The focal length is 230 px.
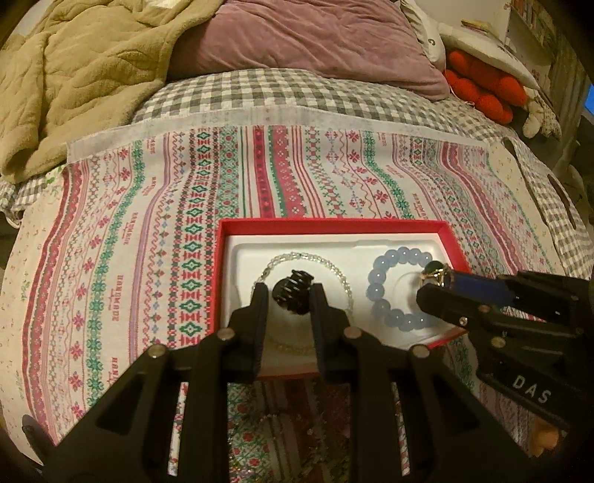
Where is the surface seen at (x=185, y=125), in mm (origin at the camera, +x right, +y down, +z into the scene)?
(-128, -135, 242)

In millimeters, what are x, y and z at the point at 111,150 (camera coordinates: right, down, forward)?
(-237, -113, 224)

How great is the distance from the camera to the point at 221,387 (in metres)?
0.06

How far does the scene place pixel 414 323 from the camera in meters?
0.12

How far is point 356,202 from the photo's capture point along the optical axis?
0.754 feet

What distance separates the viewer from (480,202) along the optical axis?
254 millimetres

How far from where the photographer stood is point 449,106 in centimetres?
48.3

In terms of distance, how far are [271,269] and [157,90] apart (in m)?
0.41

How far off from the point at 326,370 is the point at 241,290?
79 mm

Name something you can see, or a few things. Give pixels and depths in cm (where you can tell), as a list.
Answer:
- small black hair clip [293, 292]: 11.9 cm
- clear bead bracelet [343, 277]
- red box [334, 225]: 14.8 cm

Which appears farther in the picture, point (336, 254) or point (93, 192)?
point (93, 192)

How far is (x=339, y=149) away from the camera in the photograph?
279mm

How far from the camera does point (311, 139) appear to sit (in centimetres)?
26.9

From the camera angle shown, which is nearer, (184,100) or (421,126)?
(184,100)

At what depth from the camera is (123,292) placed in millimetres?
148

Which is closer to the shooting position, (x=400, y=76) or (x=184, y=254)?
(x=184, y=254)

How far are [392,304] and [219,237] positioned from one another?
0.12 m

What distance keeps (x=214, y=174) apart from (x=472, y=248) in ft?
1.05
